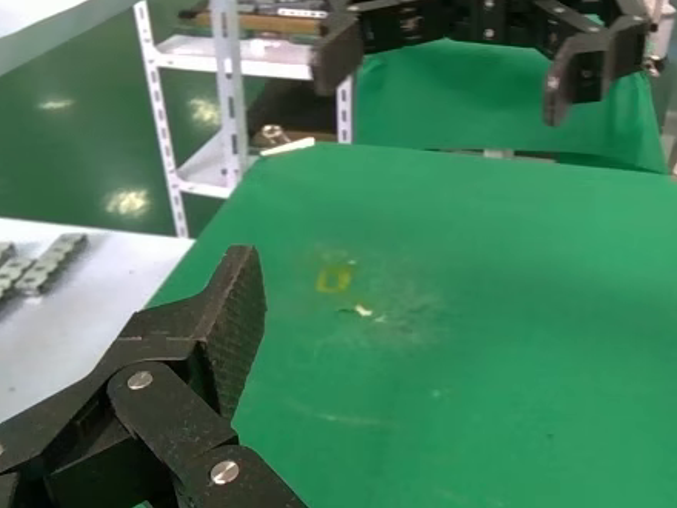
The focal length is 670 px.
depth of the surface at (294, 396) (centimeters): 55
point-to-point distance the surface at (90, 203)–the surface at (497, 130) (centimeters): 154
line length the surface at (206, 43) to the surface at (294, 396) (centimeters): 124
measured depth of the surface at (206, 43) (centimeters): 159
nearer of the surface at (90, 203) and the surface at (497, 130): surface at (497, 130)
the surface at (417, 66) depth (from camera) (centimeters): 134
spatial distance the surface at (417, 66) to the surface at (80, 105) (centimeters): 212
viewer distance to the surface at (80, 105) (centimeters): 302
